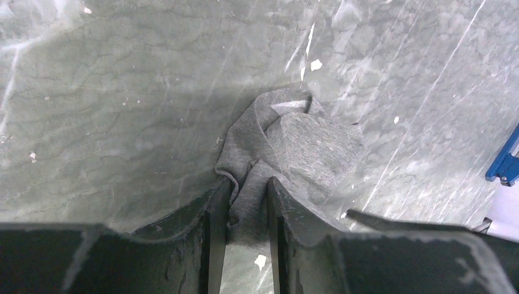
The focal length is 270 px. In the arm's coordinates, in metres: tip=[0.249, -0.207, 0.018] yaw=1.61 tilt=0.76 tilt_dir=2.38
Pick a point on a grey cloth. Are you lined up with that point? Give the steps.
Grey cloth: pixel (287, 144)
Where the gripper would land if lowered straight down: (247, 179)
Error right in the picture ~ 0.033 m
Error up in the picture ~ 0.013 m
Picture right, in the arm's axes = (cos(yaw), sin(yaw)) = (cos(1.61), sin(1.61)) = (-0.039, 0.999)
Picture up, in the arm's axes = (-sin(yaw), cos(yaw)) = (-0.999, -0.039)
Move = error right * picture right + error up * picture up = 0.033 * (-0.039, 0.999) + 0.013 * (-0.999, -0.039) = (-0.014, 0.032) m
New position = tip + move = (0.249, -0.207) + (-0.014, 0.032) = (0.235, -0.175) m
Length of the move = sqrt((-0.014)**2 + 0.032**2) = 0.035 m
Lined up (within 0.02 m)? 0.035 >= 0.02, so no
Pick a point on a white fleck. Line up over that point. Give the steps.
White fleck: pixel (260, 260)
Where the gripper would land if lowered straight down: (247, 179)
Error right in the picture ~ 0.017 m
Error up in the picture ~ -0.079 m
Picture right, in the arm's axes = (cos(yaw), sin(yaw)) = (cos(1.61), sin(1.61)) = (-0.039, 0.999)
Picture up, in the arm's axes = (-sin(yaw), cos(yaw)) = (-0.999, -0.039)
Move = error right * picture right + error up * picture up = 0.017 * (-0.039, 0.999) + (-0.079) * (-0.999, -0.039) = (0.078, 0.020) m
New position = tip + move = (0.249, -0.207) + (0.078, 0.020) = (0.327, -0.187) m
Length of the move = sqrt(0.078**2 + 0.020**2) = 0.081 m
Lined up already (within 0.02 m)? 0.081 >= 0.02, so no
